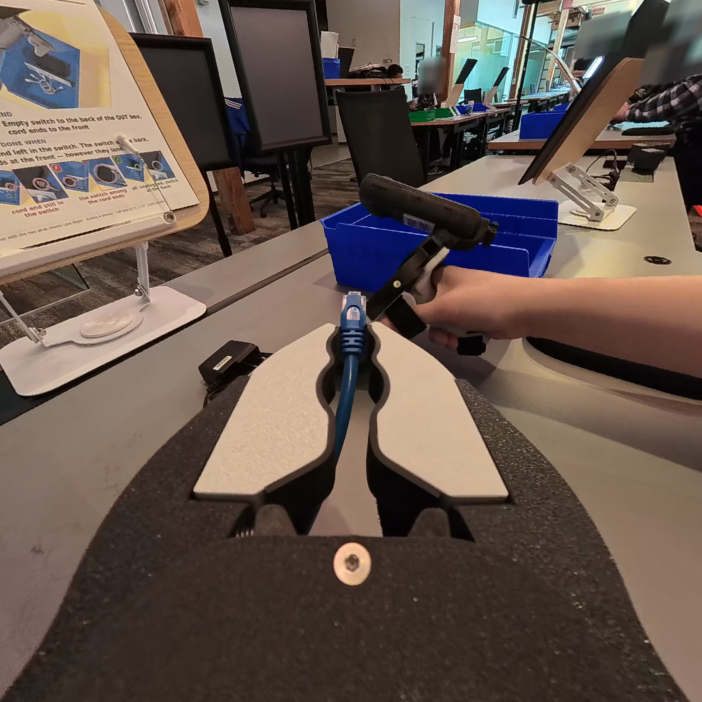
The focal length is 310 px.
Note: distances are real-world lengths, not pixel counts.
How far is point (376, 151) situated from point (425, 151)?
11.448ft

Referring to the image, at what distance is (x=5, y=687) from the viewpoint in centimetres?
16.9

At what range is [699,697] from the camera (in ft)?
0.476

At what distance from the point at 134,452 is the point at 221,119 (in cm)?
108.0

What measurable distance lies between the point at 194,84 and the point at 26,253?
90.8 centimetres

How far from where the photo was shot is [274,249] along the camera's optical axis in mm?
666

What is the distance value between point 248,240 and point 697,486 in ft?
10.428

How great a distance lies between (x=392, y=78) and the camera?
2.507 m

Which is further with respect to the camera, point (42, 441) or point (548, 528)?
point (42, 441)

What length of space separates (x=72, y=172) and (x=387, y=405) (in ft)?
1.388

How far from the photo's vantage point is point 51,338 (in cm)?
42.2

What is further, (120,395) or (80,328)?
(80,328)

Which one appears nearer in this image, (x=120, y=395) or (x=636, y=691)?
(x=636, y=691)

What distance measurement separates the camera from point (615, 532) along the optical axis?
0.201 m

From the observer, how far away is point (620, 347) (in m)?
0.238

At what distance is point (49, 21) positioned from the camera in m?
0.304

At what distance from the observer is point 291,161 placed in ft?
3.071

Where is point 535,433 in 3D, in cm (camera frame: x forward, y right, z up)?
(26.3, 15.8, -7.0)

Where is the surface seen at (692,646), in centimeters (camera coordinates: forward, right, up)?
(15.8, 17.5, -15.1)

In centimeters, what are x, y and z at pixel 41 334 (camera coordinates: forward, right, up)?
(40.8, -39.8, 2.2)

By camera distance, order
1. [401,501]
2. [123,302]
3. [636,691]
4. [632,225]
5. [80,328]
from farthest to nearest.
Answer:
[632,225] → [123,302] → [80,328] → [401,501] → [636,691]

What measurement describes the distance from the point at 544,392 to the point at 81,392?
48.4cm

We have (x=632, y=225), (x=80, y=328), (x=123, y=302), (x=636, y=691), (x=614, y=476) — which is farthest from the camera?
(x=632, y=225)
